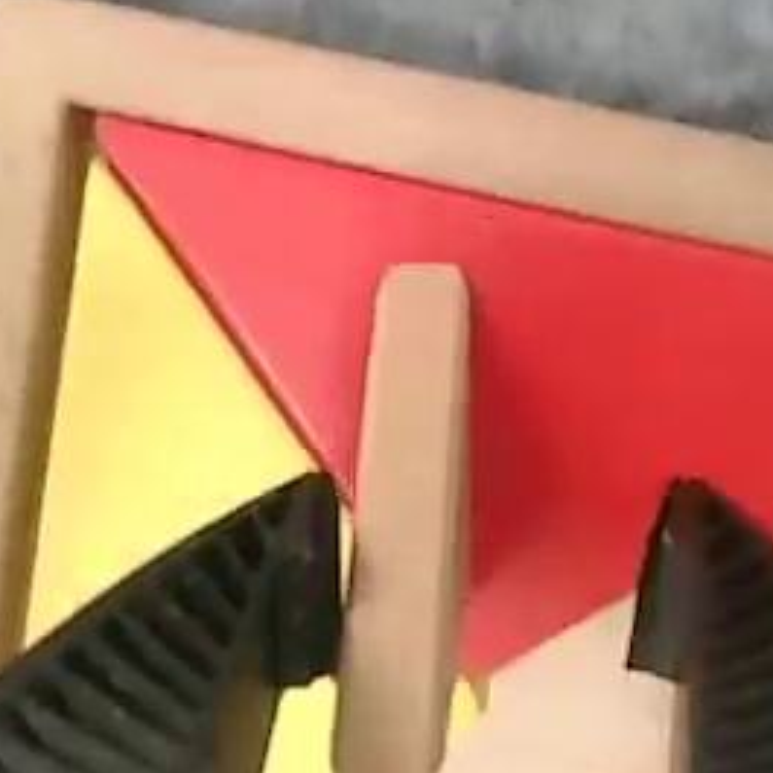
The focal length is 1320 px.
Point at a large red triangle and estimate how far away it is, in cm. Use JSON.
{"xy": [643, 360], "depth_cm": 12.8}
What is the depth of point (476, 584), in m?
0.136
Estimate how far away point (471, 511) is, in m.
0.133
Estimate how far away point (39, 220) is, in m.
0.133
